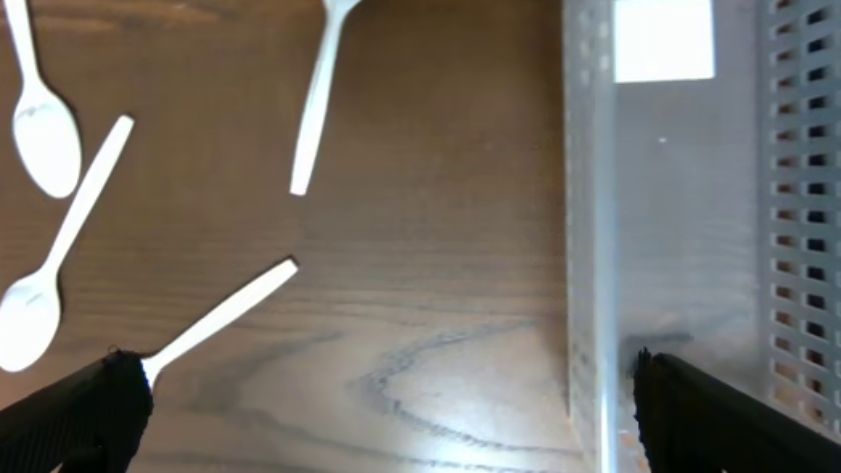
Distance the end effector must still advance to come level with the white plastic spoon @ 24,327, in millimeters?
170 millimeters
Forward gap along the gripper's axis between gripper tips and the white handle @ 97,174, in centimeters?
20.8 centimeters
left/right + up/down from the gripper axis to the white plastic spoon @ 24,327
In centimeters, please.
left: 21.3 centimeters, then down: 13.2 centimeters
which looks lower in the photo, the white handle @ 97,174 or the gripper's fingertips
the gripper's fingertips
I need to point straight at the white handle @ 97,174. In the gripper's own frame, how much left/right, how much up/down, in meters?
left: 0.168 meters, then down: 0.049 meters
